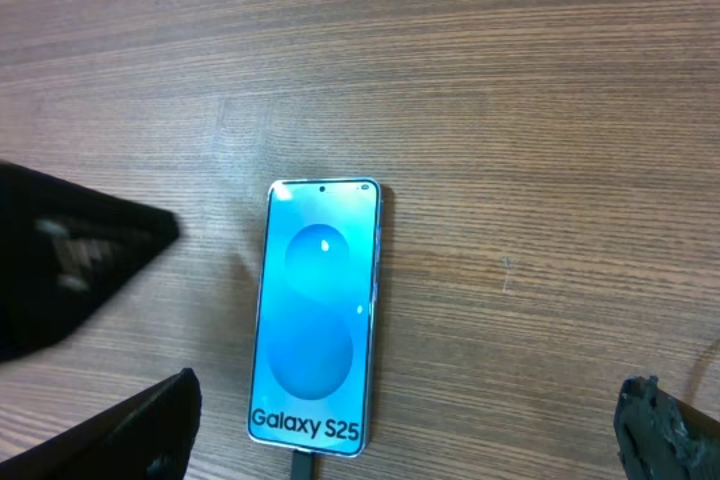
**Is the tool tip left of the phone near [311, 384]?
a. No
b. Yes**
a

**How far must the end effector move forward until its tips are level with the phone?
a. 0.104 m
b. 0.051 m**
a

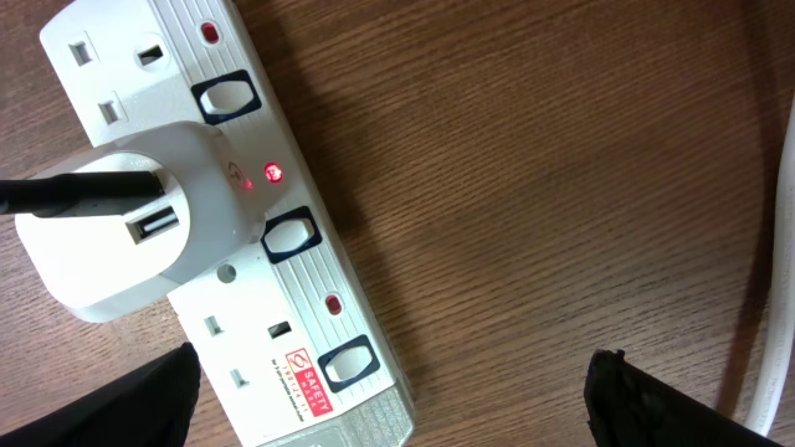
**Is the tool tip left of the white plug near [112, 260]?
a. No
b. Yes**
a

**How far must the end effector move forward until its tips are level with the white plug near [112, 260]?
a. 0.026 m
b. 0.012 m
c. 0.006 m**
a

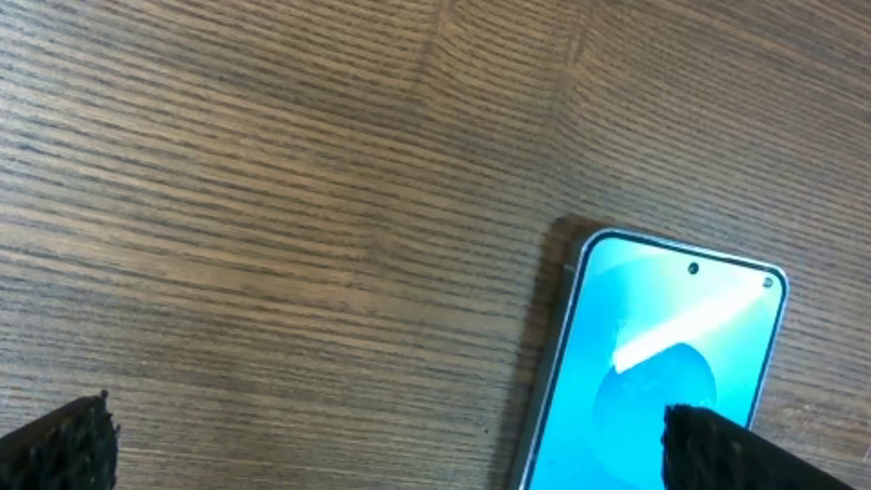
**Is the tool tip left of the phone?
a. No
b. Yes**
b

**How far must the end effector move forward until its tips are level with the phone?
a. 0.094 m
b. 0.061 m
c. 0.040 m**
b

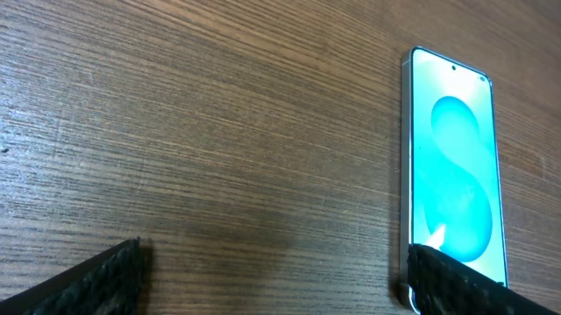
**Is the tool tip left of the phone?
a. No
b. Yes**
b

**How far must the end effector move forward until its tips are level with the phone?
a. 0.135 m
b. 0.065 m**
b

